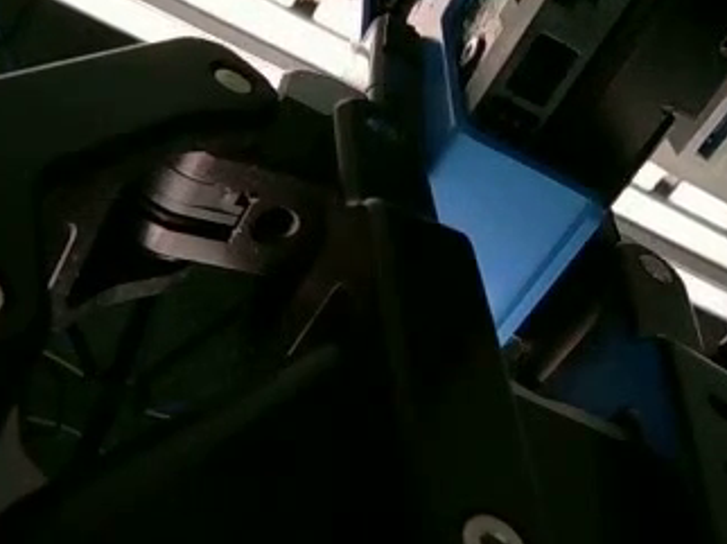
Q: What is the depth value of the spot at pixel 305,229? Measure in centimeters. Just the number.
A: 11.2
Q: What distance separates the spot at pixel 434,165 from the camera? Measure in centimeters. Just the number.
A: 12.2
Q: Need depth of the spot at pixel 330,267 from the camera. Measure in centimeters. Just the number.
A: 10.0
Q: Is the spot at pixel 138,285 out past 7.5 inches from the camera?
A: No.
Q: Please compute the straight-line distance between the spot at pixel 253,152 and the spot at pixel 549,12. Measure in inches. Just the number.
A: 1.8
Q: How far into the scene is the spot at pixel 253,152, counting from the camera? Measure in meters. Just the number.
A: 0.108
